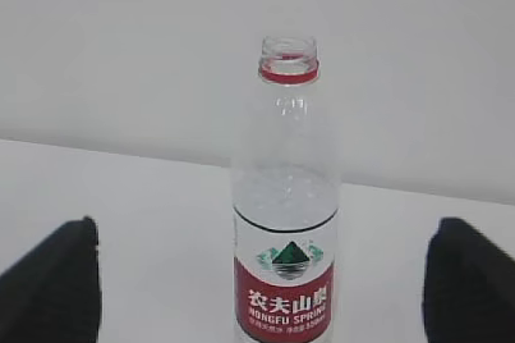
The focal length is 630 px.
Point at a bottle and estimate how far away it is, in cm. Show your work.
Position in the image: (283, 167)
Endpoints: (234, 209), (336, 209)
Apparent size = 336 - 234 = 102 px
Physical size ≈ 5.8 cm
Distance = focal length · physical size / apparent size = 630 · 5.8 / 102 = 35.8 cm
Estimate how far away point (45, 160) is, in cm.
62.8
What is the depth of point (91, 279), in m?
0.11
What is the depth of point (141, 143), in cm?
64.8
